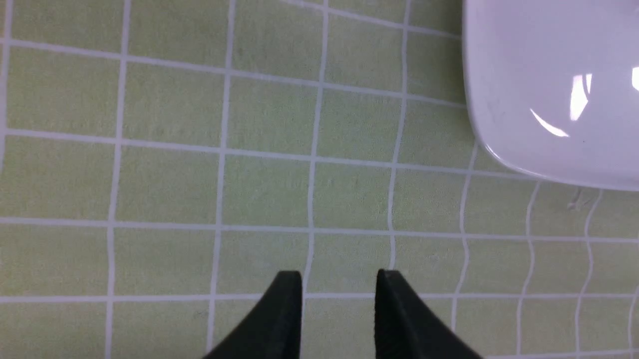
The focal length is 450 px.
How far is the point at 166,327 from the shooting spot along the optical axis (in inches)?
8.95

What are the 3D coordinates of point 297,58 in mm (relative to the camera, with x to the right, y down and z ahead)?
(-13, -67, 237)

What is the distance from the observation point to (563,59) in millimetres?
280

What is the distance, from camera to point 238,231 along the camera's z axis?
0.235 meters

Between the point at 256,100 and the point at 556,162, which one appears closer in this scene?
the point at 256,100

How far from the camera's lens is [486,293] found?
0.923 ft

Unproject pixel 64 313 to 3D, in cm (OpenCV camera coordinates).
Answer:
(-12.2, 6.1, 21.4)

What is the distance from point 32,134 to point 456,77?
0.731 ft

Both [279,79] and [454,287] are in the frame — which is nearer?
[279,79]

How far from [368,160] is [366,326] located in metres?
0.096

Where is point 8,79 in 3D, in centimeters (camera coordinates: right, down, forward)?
(-13.9, -4.7, 20.0)

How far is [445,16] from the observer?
0.261 metres

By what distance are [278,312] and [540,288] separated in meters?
0.253

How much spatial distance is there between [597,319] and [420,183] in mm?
163

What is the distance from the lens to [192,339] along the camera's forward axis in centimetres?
23.2

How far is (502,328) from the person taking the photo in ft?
0.939

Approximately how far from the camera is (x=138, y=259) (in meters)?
0.221

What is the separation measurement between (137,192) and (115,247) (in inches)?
1.11

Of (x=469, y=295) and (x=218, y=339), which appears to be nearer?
(x=218, y=339)

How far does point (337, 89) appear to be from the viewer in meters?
0.245

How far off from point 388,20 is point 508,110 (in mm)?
89
